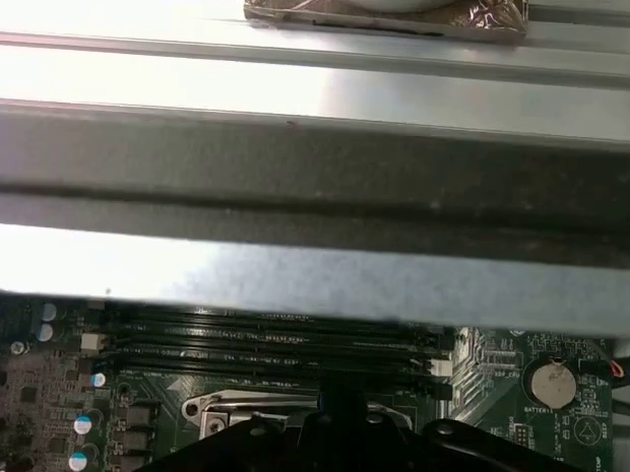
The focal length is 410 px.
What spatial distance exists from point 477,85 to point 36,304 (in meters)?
0.253

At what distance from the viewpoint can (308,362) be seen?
7.15 inches

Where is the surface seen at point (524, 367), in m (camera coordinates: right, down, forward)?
(0.096, 0.061, 0.183)

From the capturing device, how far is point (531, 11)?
23.3 centimetres

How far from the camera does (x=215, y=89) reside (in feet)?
0.736

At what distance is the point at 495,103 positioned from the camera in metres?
0.225

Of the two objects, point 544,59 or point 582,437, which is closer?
point 582,437

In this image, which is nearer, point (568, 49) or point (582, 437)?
point (582, 437)

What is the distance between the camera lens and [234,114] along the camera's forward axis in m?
0.223

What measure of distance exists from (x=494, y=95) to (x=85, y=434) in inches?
10.53

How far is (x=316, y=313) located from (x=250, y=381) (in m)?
0.155

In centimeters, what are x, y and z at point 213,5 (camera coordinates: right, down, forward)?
(-5.9, -13.4, 23.2)

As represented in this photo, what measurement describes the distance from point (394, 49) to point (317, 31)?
0.045m

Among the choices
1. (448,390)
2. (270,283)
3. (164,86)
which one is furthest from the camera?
(164,86)

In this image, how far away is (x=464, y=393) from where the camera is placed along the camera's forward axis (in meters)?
0.181

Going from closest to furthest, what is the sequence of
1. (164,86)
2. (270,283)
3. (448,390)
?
(270,283) → (448,390) → (164,86)

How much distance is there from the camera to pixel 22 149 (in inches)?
1.58

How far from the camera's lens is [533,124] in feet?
0.733

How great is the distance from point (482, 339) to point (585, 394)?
0.053 meters

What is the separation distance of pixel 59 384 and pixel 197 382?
0.063m

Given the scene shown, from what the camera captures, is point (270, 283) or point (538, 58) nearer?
point (270, 283)

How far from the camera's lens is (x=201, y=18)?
0.231m

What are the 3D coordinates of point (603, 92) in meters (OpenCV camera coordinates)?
(0.163, -0.081, 0.226)
